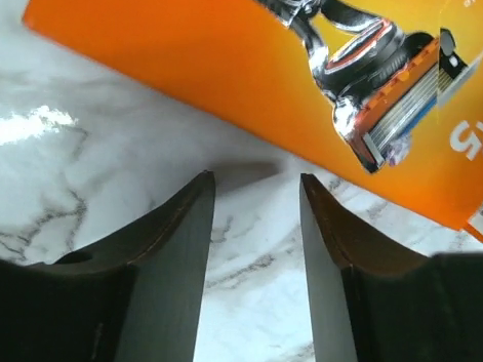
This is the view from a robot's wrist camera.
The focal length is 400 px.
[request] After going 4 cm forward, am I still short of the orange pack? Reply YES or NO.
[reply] NO
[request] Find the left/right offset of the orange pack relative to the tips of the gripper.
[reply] 4.5 cm to the right
